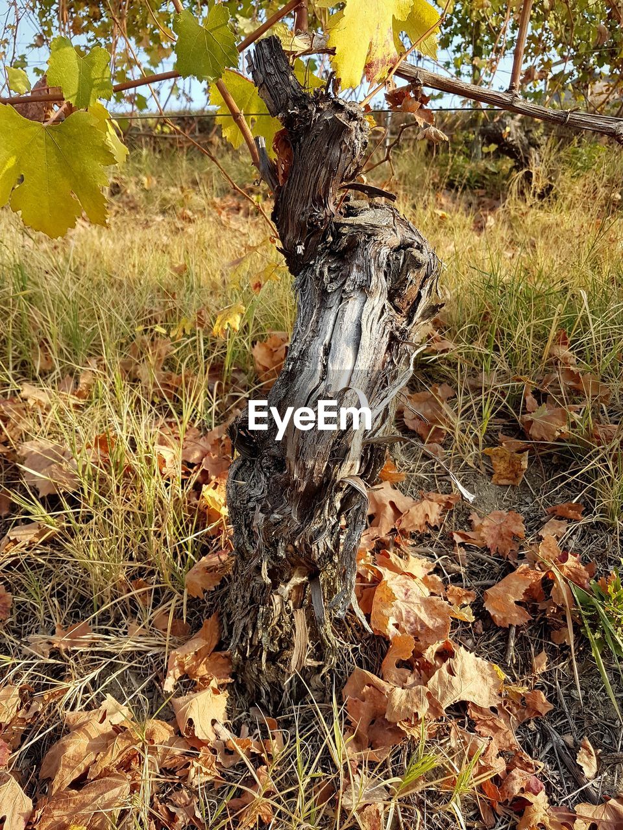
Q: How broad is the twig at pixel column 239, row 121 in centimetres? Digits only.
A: 1.2
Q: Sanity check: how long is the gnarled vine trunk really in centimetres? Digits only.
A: 64.1
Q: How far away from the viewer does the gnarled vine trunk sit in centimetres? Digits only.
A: 72.4
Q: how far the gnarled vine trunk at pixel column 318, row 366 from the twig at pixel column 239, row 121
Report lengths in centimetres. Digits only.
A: 29.6
